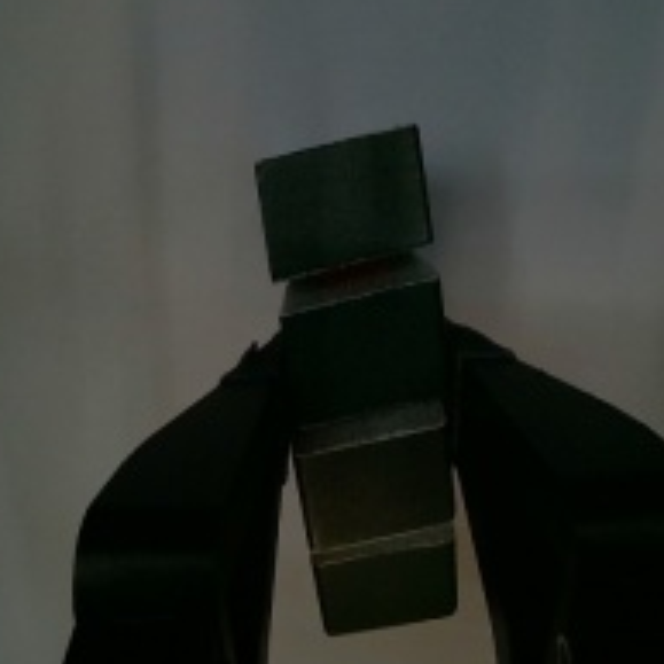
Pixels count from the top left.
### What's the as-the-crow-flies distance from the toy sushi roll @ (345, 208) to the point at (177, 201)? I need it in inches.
3.9 inches

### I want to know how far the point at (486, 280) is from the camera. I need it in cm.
18.2 centimeters

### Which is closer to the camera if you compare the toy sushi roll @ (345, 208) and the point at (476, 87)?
the toy sushi roll @ (345, 208)

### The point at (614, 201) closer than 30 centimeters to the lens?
yes

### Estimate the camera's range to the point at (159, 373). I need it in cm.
20.7 centimeters

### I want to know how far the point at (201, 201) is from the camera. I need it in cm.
19.1 centimeters

